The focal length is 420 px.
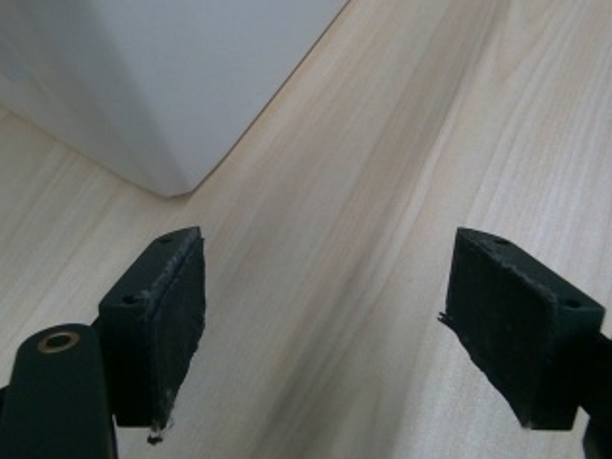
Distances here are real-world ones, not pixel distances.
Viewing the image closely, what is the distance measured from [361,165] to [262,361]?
87 mm

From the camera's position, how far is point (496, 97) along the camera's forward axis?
0.189m

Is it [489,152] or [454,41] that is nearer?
[489,152]

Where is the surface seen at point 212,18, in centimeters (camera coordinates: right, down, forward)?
(-2.7, -6.0, 11.8)

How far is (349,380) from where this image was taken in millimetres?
145

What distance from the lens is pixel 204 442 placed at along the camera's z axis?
0.138 meters

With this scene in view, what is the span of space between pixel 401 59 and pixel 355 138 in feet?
0.163

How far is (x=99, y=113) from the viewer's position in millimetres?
112

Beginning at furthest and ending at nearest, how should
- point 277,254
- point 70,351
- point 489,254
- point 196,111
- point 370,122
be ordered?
point 370,122 → point 277,254 → point 196,111 → point 489,254 → point 70,351

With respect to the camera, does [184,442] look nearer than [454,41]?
Yes

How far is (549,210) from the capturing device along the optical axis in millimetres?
169

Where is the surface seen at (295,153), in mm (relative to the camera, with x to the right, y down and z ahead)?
(-5, -32, 178)

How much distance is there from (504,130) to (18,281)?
0.207m

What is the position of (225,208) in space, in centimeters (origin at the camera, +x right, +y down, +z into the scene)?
(-3.2, -0.9, 16.8)

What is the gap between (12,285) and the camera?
156 mm

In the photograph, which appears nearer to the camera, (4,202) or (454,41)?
(4,202)

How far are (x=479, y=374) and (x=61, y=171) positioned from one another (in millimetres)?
182

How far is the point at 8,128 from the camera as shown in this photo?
0.182 metres

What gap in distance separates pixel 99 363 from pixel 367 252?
115 mm

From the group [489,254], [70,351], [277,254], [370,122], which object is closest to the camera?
[70,351]

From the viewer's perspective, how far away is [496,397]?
143 mm

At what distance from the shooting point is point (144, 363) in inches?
2.70

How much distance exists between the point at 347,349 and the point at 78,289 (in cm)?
10.3
